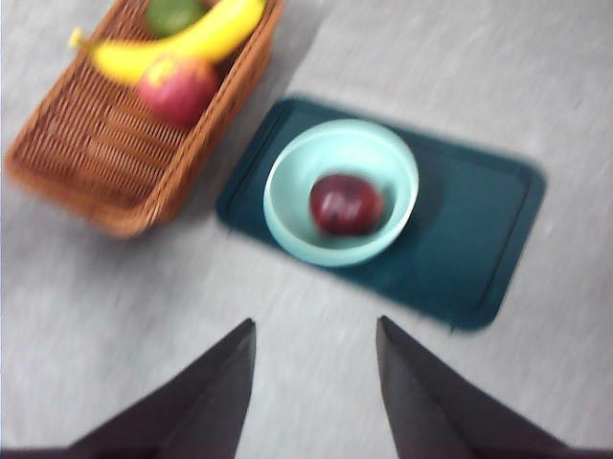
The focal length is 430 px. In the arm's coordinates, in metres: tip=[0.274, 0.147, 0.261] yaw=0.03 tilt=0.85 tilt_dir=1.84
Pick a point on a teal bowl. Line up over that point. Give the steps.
Teal bowl: pixel (287, 215)
Spot straight below the gripper: (393, 397)
Error right in the image ≈ -0.073 m
Error up in the image ≈ 0.138 m
Image right, in the arm's axes = (cos(yaw), sin(yaw)) = (cos(0.03), sin(0.03)) = (1.000, 0.030)
Image up, in the arm's axes = (-sin(yaw), cos(yaw)) = (-0.030, 1.000)
Move = error right · image right + error up · image up = -0.073 · (1.000, 0.030) + 0.138 · (-0.030, 1.000) = (-0.077, 0.136) m
New position = tip + move = (0.274, 0.147) + (-0.077, 0.136) = (0.197, 0.283) m
Length of the move = √((-0.077)² + 0.136²) = 0.156 m
Already lined up (within 0.02 m)? 0.156 ≥ 0.02, so no
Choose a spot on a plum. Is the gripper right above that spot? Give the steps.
Plum: pixel (345, 205)
Spot straight below the gripper: (393, 397)
Error right in the image ≈ -0.021 m
Error up in the image ≈ 0.133 m
Image right, in the arm's axes = (cos(yaw), sin(yaw)) = (cos(0.03), sin(0.03)) = (1.000, 0.030)
Image up, in the arm's axes = (-sin(yaw), cos(yaw)) = (-0.030, 1.000)
Move = error right · image right + error up · image up = -0.021 · (1.000, 0.030) + 0.133 · (-0.030, 1.000) = (-0.025, 0.132) m
New position = tip + move = (0.274, 0.147) + (-0.025, 0.132) = (0.249, 0.279) m
Length of the move = √((-0.025)² + 0.132²) = 0.134 m
Lined up (within 0.02 m)? 0.134 ≥ 0.02, so no
